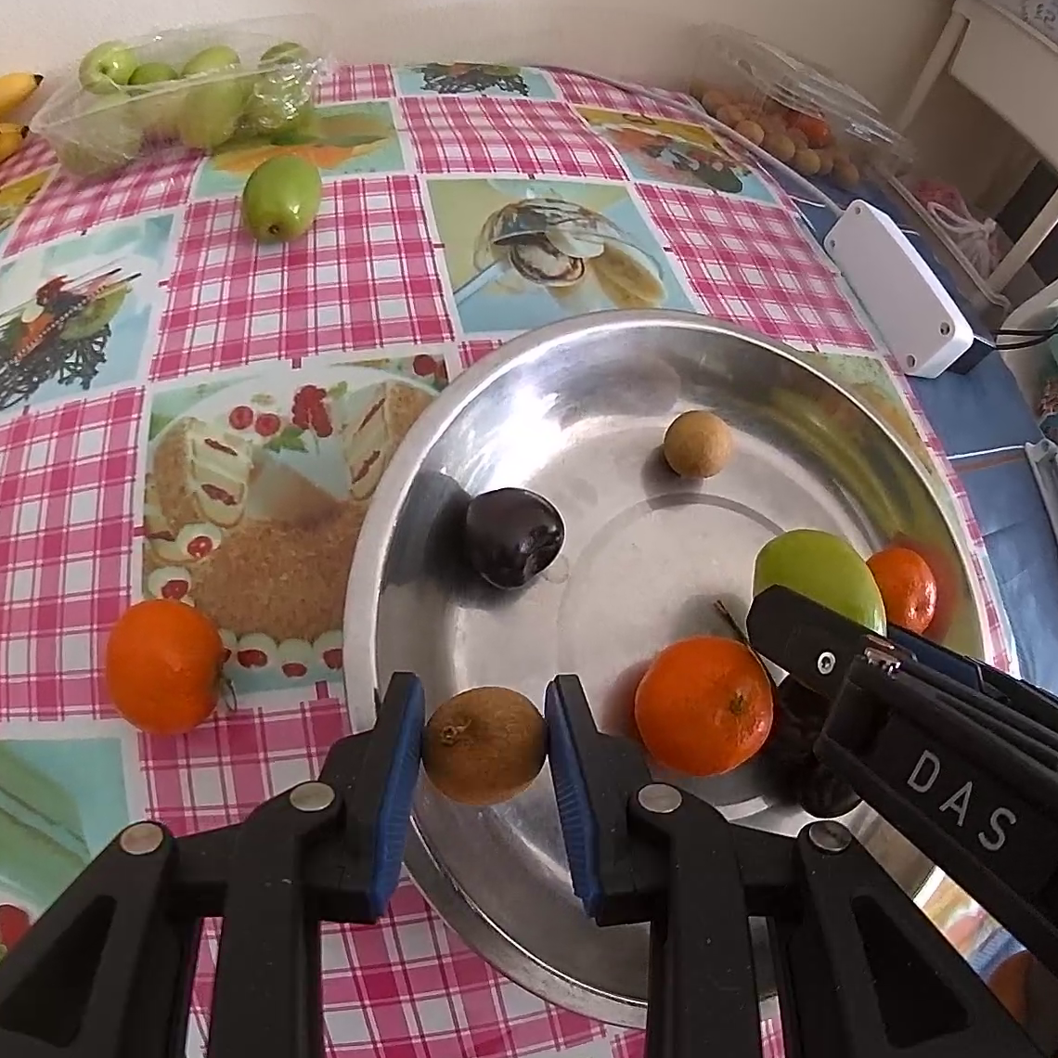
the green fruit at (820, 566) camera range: 144 millimetres
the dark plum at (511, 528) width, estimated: 28 millimetres
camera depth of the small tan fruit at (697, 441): 183 millimetres
